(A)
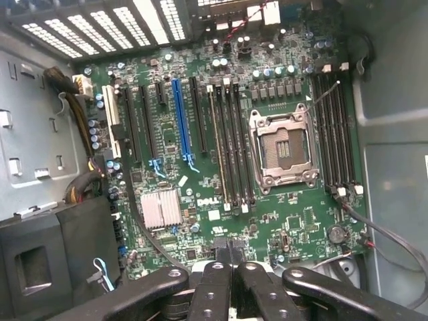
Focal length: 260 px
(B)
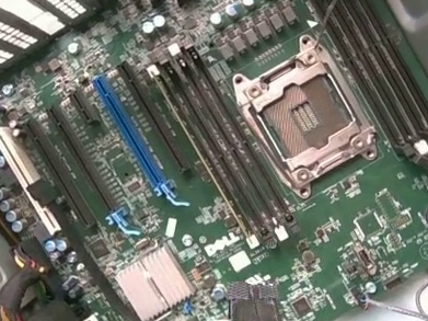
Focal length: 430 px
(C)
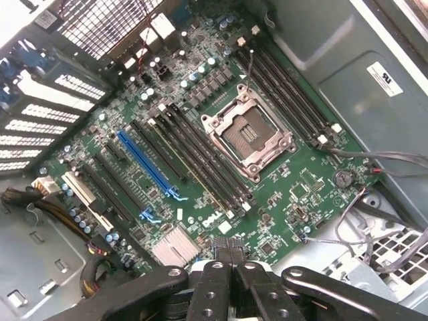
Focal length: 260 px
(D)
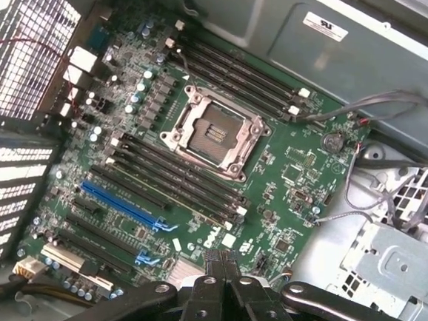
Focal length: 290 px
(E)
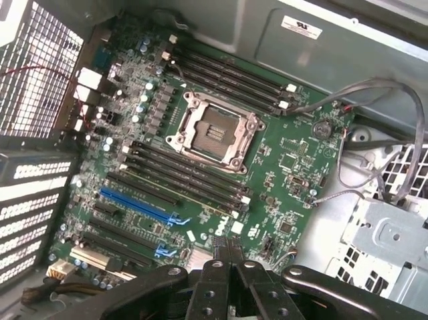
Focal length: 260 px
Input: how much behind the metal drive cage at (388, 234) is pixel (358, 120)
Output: about 8.9 cm
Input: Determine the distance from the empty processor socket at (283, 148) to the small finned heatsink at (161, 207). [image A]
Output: about 16.4 cm
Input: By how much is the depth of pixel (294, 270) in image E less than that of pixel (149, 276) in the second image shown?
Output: 21.5 cm
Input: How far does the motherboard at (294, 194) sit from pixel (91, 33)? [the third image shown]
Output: about 27.3 cm
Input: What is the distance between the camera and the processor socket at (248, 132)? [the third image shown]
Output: about 31.3 cm
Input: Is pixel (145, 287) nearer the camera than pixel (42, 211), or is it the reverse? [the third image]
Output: pixel (145, 287)
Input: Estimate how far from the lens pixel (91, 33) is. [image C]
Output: about 23.8 cm
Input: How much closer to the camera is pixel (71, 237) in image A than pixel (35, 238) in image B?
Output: 10.4 cm
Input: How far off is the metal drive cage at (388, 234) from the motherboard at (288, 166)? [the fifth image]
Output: about 12.0 cm
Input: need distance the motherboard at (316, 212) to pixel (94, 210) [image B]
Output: about 16.6 cm
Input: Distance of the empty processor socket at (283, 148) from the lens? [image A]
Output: about 31.8 cm
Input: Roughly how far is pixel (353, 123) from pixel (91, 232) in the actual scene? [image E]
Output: about 35.2 cm
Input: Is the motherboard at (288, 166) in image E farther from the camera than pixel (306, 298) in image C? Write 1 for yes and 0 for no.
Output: 1
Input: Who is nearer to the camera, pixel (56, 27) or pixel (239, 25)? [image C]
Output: pixel (56, 27)
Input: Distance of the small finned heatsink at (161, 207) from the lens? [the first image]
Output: about 32.0 cm
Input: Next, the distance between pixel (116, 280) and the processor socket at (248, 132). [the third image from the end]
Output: about 22.1 cm
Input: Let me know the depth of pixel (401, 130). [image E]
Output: about 32.4 cm
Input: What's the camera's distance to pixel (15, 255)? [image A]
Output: about 18.8 cm
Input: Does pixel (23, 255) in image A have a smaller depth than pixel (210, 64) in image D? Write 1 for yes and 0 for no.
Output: 1
